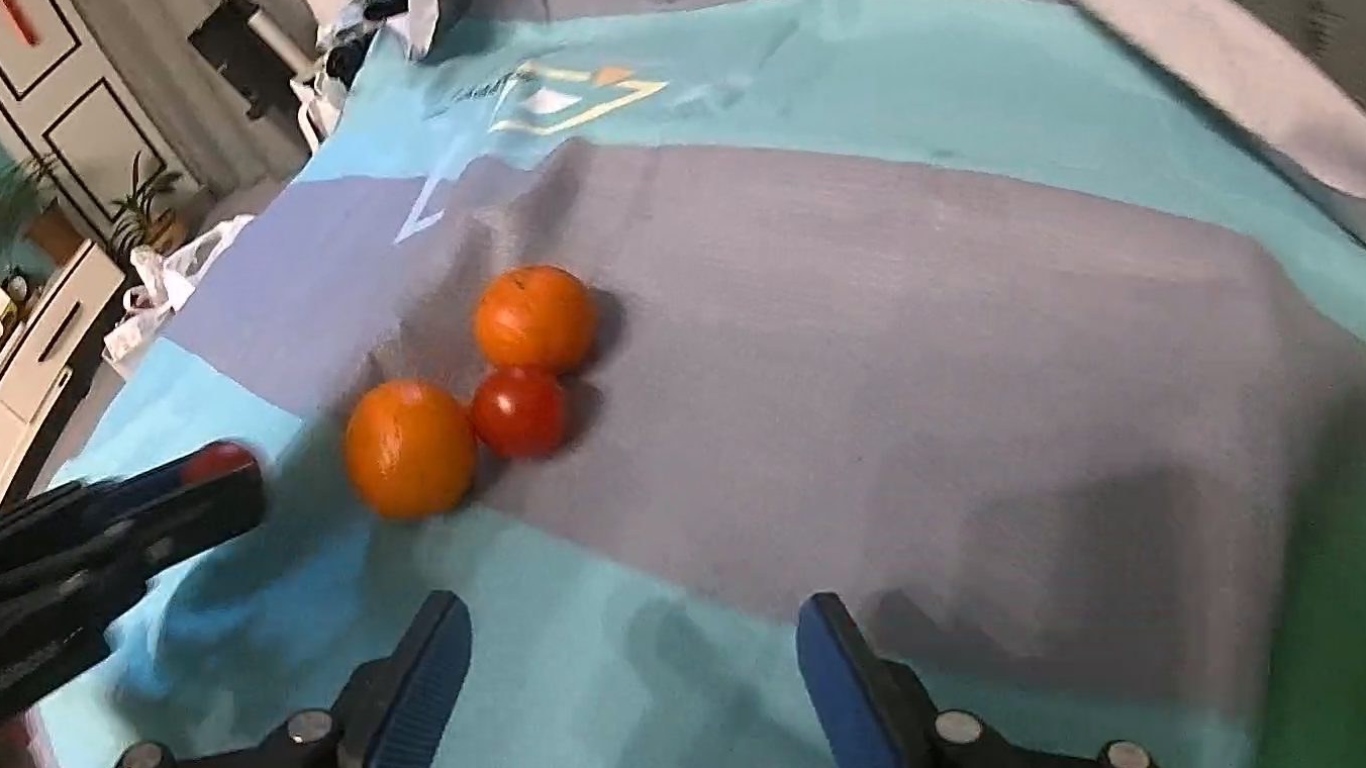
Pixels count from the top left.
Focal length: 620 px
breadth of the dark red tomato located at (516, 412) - 3.1 cm
